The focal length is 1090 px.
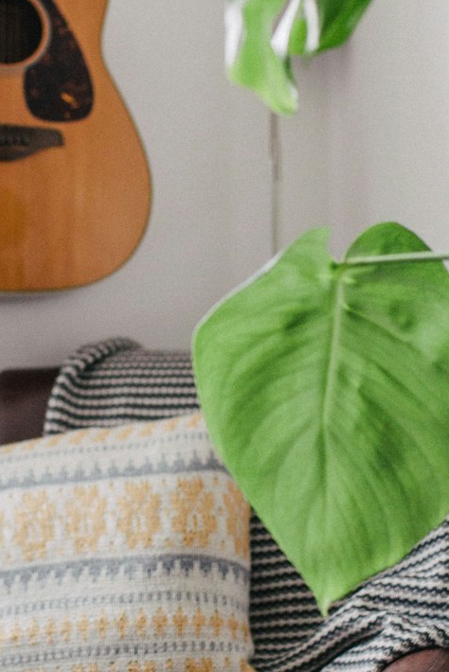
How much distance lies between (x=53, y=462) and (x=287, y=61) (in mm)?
795

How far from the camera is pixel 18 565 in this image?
1226 millimetres

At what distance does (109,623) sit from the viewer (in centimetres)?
119

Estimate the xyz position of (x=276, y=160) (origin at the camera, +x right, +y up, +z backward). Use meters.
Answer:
(0.09, 0.30, -1.82)

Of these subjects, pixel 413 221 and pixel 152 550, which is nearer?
pixel 152 550

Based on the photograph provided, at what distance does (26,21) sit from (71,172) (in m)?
0.24

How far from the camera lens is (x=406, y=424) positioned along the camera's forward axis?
63 cm

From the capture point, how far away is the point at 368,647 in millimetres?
1165

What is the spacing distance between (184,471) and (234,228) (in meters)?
0.69

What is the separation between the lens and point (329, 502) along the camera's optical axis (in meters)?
0.62

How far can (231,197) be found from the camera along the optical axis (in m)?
1.85

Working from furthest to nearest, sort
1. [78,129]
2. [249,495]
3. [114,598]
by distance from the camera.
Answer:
1. [78,129]
2. [114,598]
3. [249,495]

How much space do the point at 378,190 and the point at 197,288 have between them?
1.11ft

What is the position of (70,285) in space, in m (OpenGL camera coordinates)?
(-0.23, 0.08, -1.61)

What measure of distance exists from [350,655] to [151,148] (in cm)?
92

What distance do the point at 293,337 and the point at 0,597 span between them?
2.31 ft

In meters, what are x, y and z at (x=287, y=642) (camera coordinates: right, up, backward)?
(0.07, -0.36, -1.32)

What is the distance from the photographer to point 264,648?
4.37 feet

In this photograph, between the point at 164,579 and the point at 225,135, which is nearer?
the point at 164,579

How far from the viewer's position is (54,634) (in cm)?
119

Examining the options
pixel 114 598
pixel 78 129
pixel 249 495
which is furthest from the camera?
pixel 78 129

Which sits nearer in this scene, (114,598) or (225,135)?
(114,598)

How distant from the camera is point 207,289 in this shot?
1831 mm
